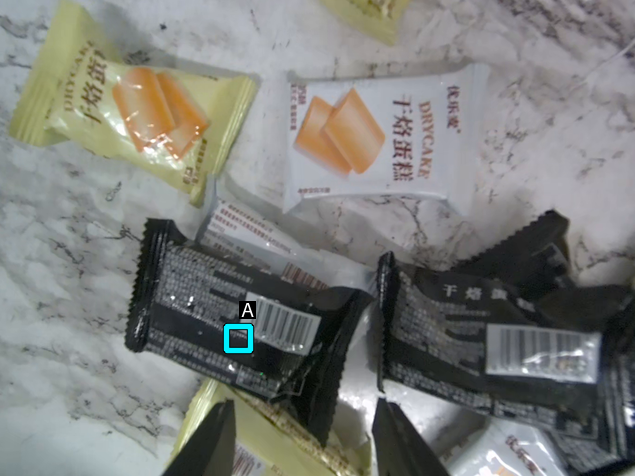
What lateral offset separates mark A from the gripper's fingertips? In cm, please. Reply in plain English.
About 2.2cm left, I think.
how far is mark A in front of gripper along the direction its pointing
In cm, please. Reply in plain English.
Roughly 2.3cm ahead of the tips.
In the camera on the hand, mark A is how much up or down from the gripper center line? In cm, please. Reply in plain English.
Offset is 0.8cm up.
